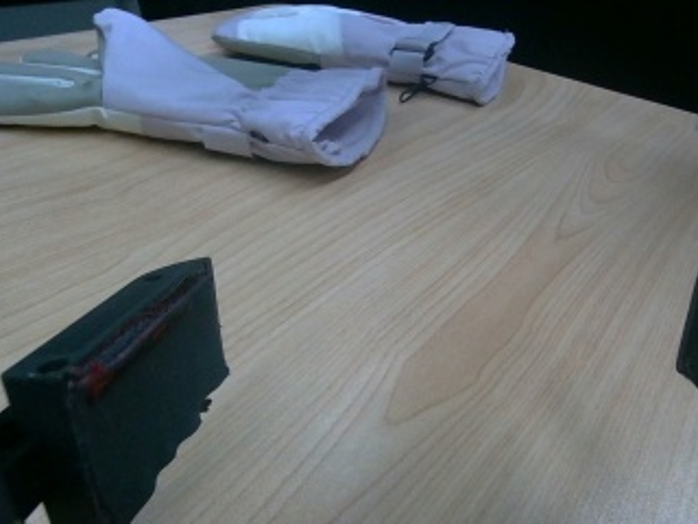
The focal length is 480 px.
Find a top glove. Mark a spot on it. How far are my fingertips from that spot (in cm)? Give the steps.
Where the fingertips would meet: at (446, 293), depth ≈ 11.4 cm
Top glove: at (260, 110), depth ≈ 24.3 cm
Ahead = object depth - fingertip depth = 24.3 - 11.4 = 12.9 cm
Right of the fingertips ≈ -8.4 cm
Down from the fingertips ≈ -8.6 cm
Straight-line distance = √(ahead² + right² + down²) = √(12.9² + (-8.4)² + (-8.6)²) = 17.6 cm
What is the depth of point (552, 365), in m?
0.166
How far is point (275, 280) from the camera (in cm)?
19.0
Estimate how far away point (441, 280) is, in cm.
19.8
